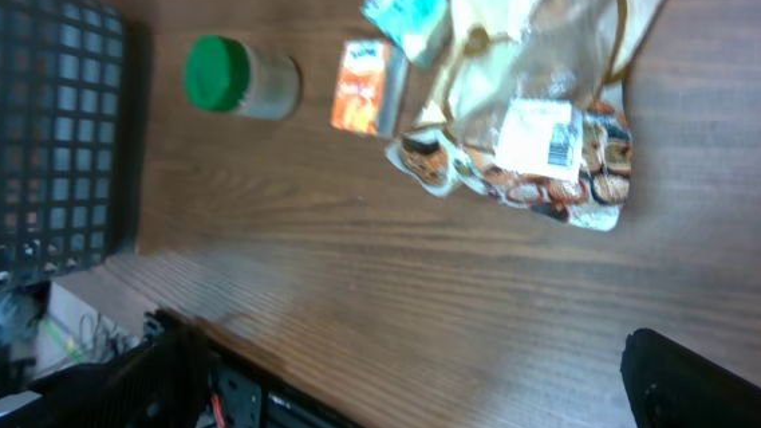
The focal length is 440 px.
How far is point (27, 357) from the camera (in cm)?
318.9
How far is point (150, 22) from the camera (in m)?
0.591
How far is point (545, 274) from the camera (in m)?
0.306
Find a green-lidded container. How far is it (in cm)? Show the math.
Position in the image: (241, 82)
Endpoints: (236, 112), (247, 46)
Size in the image = sqrt((247 - 236)**2 + (112 - 46)**2) = 67 px
Physical size ~ 5.9 cm
Depth = focal length * physical size / size in the image = 440 * 5.9 / 67 = 38.7 cm
